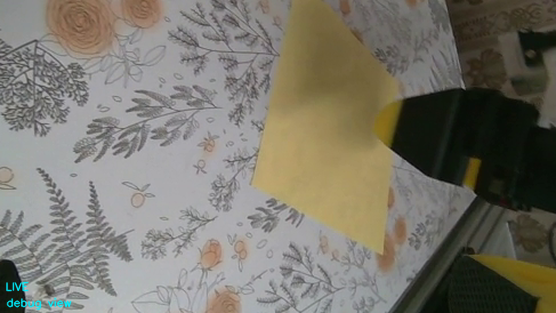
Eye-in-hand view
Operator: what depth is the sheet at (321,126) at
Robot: 390 mm
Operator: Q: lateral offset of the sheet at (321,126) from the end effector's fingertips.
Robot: 79 mm right
